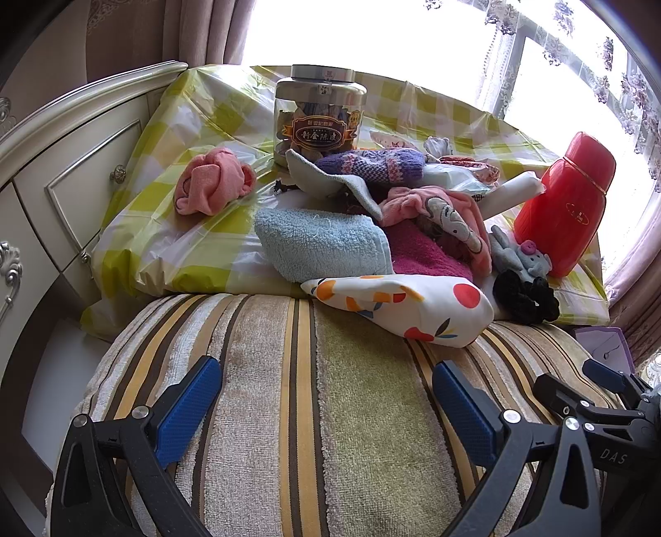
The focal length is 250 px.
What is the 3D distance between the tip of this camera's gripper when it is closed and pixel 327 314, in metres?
0.03

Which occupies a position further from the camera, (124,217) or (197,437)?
(124,217)

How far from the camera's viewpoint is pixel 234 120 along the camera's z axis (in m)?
0.36

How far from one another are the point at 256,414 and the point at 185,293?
0.16m

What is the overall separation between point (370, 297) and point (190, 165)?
0.25 meters

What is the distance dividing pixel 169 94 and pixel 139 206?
213mm

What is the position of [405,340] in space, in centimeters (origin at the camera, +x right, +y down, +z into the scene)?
(4.7, 3.3, 14.2)

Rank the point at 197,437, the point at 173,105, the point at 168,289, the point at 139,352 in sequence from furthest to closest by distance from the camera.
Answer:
the point at 173,105 > the point at 168,289 > the point at 139,352 > the point at 197,437

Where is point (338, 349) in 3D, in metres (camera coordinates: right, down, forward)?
(0.006, 0.033, 0.127)

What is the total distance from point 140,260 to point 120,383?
145 millimetres

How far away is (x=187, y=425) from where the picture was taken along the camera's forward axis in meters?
0.07

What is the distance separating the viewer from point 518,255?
268 millimetres

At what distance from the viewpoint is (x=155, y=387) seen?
0.10 metres

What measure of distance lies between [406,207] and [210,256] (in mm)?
191

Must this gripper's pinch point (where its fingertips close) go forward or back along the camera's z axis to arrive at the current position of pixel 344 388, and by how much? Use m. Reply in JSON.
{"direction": "back", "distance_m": 0.026}

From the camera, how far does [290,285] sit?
0.21 metres

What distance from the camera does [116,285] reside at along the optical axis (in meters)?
0.20

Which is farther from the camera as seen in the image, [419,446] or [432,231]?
[432,231]

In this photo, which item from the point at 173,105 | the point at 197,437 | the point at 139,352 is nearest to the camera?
the point at 197,437

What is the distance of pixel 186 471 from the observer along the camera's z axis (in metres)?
0.06

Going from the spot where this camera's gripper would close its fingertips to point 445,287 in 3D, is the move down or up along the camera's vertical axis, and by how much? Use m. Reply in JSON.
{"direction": "up", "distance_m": 0.033}

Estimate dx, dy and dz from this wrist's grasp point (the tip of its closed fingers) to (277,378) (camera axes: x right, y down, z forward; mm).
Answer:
(-22, 7, -23)

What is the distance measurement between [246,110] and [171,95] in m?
0.15

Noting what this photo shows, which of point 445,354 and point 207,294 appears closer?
point 445,354

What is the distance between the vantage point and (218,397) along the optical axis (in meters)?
0.10

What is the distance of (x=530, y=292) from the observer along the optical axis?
21.6 centimetres

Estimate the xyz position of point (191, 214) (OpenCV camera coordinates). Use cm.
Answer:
(-15.0, -7.7, 24.8)
